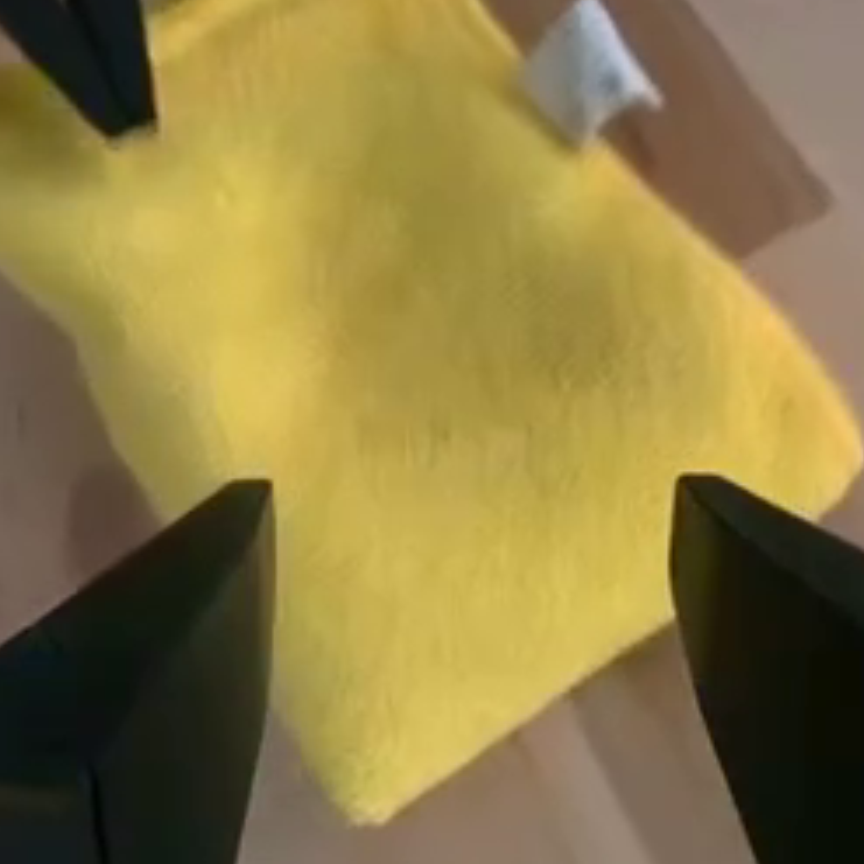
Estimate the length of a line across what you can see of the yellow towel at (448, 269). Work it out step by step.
Actual size ≈ 10.2 cm
Edge pixels: (138, 476), (616, 158)
Apparent size = √((616 − 138)² + (476 − 158)²) = 574 px
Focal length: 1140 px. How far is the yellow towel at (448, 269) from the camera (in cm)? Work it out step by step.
Distance = focal length × actual size / apparent size = 1140 × 10.2 / 574 = 20.3 cm
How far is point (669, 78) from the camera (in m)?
0.234
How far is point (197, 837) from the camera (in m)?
0.077
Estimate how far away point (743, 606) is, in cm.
8.8
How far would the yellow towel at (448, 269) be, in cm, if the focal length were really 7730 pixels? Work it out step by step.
Distance = focal length × actual size / apparent size = 7730 × 10.2 / 574 = 137.4 cm
